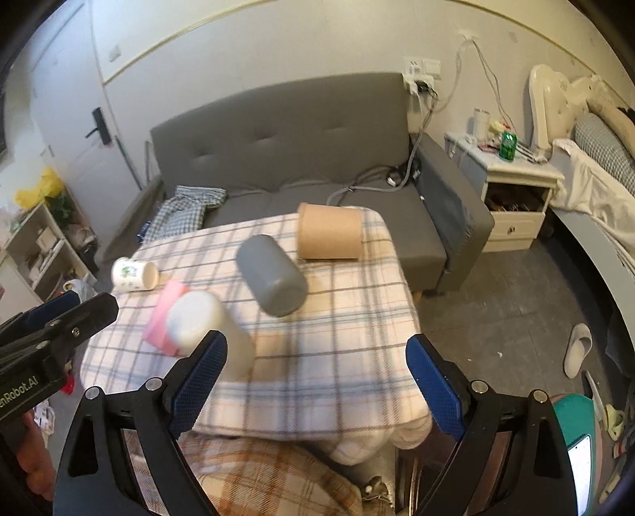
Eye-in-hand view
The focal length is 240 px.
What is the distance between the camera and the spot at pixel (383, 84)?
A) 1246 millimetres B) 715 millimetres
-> B
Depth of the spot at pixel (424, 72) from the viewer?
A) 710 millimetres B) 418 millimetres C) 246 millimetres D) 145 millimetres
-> A
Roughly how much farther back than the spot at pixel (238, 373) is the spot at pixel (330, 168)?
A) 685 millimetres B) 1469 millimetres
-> A
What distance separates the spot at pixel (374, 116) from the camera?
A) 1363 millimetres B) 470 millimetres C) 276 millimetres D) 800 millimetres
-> D
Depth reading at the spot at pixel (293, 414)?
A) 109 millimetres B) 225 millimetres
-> B
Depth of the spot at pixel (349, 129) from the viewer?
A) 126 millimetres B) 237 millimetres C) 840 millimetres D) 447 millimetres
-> C
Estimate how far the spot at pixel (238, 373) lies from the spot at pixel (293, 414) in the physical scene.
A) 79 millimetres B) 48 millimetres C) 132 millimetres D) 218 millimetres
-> A
